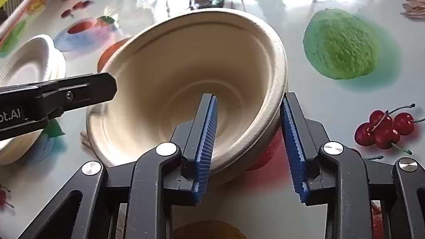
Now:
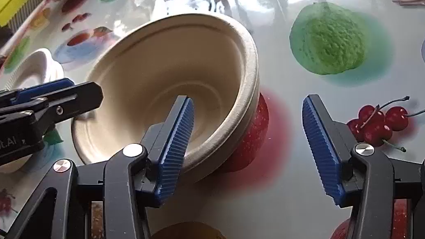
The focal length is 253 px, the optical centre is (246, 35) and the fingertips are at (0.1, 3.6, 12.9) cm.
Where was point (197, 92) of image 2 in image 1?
[217, 91]
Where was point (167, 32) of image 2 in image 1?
[190, 28]
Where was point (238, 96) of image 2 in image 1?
[266, 96]
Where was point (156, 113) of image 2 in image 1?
[175, 110]
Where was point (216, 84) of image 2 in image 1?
[237, 84]
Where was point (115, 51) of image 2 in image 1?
[135, 44]
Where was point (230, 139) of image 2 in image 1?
[260, 140]
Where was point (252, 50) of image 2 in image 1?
[280, 51]
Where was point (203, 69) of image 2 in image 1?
[224, 68]
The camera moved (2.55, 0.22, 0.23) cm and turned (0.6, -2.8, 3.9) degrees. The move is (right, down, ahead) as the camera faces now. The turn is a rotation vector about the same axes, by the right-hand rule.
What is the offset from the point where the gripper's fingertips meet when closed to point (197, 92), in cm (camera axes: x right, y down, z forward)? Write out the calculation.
Same point in image 1: (217, 91)
Lens distortion: small
With the camera's turn undone = (217, 91) rotated by (-0.6, 2.8, -3.9) degrees = (233, 95)
Disparity in x = 233 − 197 = 36 px
Pixels from centre = 233 − 246 = -13 px
Depth = (focal length × move right − pixels from centre × move ahead) ÷ disparity = (253 × 2.55 − (-13) × 0.23) ÷ 36 = (645.15 − (-2.99)) ÷ 36 = 648.14 ÷ 36 = 18.0 cm
Right of the camera ≈ -3.6 cm
Down from the camera ≈ 4.2 cm
From the fingertips = (right, down, depth) − fingertips = (-3.6, 4.2, 18.0) − (0.1, 3.6, 12.9) = (-3.7, 0.6, 5.1) cm
Between the fingers? no
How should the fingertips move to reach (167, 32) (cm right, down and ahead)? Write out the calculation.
Same point in image 1: (190, 28)
Lens distortion: small
With the camera's turn undone = (190, 28) rotated by (-0.6, 2.8, -3.9) degrees = (203, 34)
Disparity in x = 203 − 167 = 36 px
Pixels from centre = 203 − 246 = -43 px
Depth = (focal length × move right − pixels from centre × move ahead) ÷ disparity = (253 × 2.55 − (-43) × 0.23) ÷ 36 = (645.15 − (-9.89)) ÷ 36 = 655.04 ÷ 36 = 18.2 cm
Right of the camera = (x − centre x) × depth ÷ focal length = (167 − 246) × 18.2 ÷ 253 = -5.7 cm
Down from the camera = (y − centre y) × depth ÷ focal length = (32 − 35) × 18.2 ÷ 253 = -0.2 cm
From the fingertips = (right, down, depth) − fingertips = (-5.7, -0.2, 18.2) − (0.1, 3.6, 12.9) = (-5.8, -3.8, 5.3) cm
Between the fingers? no
